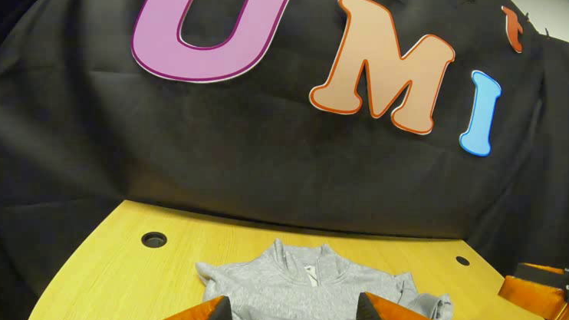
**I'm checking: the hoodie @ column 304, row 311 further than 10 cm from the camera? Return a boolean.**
true

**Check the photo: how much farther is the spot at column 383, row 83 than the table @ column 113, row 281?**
The front-to-back separation from the table @ column 113, row 281 back to the spot at column 383, row 83 is 16.0 cm.

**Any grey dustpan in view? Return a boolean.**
false

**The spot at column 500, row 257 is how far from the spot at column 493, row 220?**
Between the spot at column 493, row 220 and the spot at column 500, row 257, the distance is 18.9 cm.

